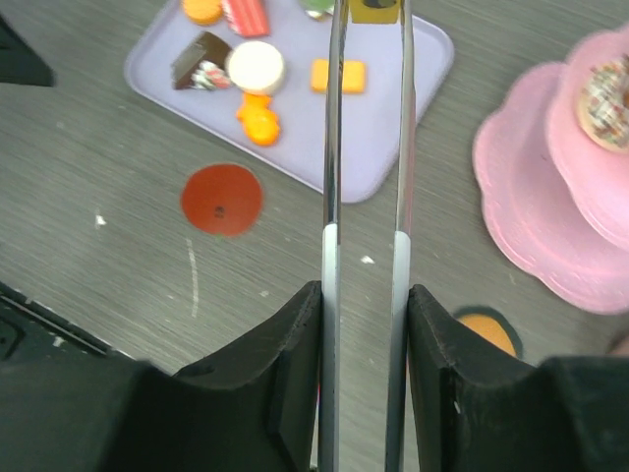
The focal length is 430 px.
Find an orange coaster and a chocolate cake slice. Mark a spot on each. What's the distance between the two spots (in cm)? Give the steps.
Orange coaster: at (222, 196), depth ≈ 43.7 cm
Chocolate cake slice: at (199, 73), depth ≈ 43.0 cm
Difference in the image plane ≈ 12.7 cm
Depth difference = 43.7 − 43.0 = 0.7 cm
Straight-line distance = √(difference in the image plane² + depth difference²) = √(12.7² + 0.7²) = 12.7 cm
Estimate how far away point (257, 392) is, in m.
0.065
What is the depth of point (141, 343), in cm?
41.2
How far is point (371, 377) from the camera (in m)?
0.401
